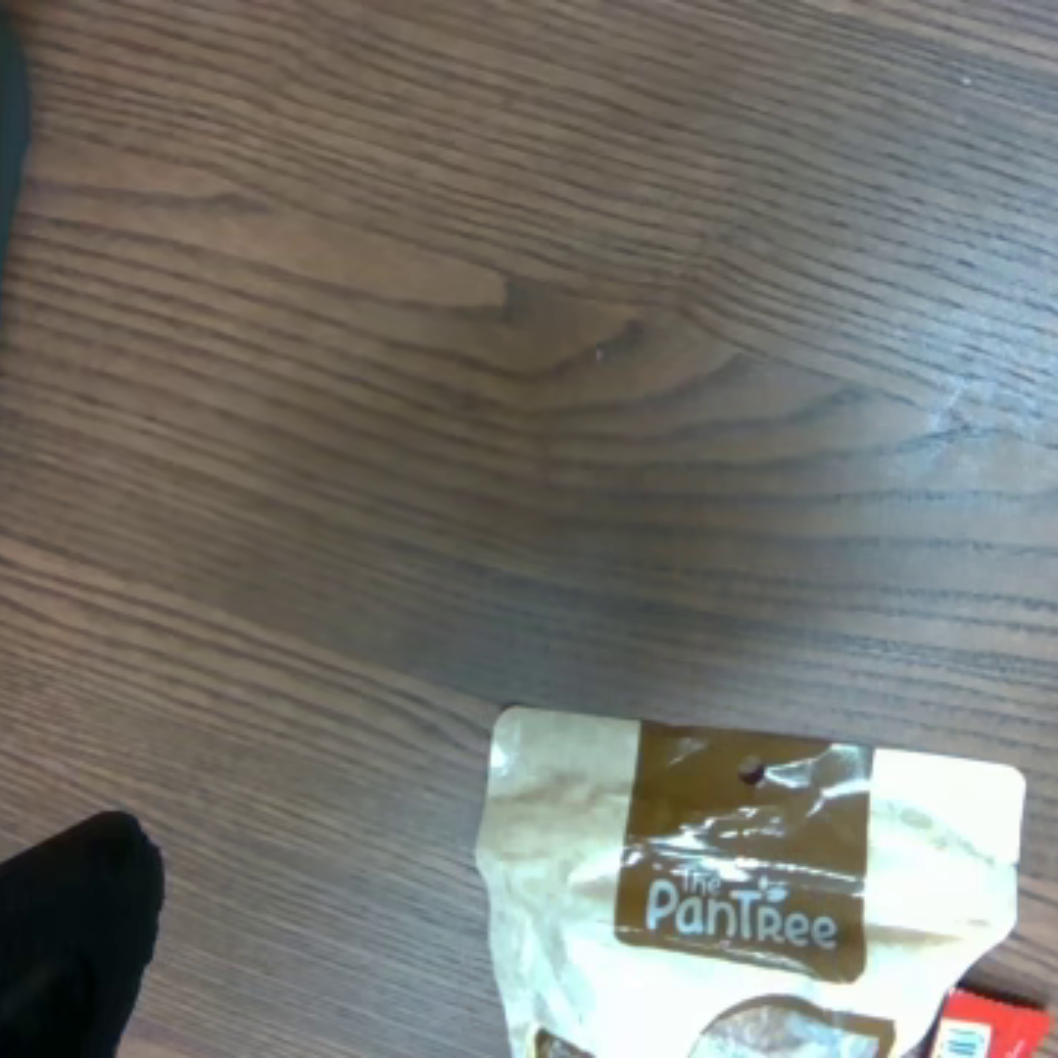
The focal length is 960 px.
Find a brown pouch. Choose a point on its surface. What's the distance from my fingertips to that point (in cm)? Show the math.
Where the fingertips would meet: at (639, 869), depth ≈ 9.5 cm
Brown pouch: at (753, 880), depth ≈ 27.1 cm
Ahead = object depth − fingertip depth = 27.1 − 9.5 = 17.6 cm
Right of the fingertips ≈ 3.1 cm
Down from the fingertips ≈ 6.5 cm
Total distance = √(ahead² + right² + down²) = √(17.6² + 3.1² + 6.5²) = 19.0 cm
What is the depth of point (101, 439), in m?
0.288
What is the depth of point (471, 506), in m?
0.280
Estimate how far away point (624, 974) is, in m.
0.274
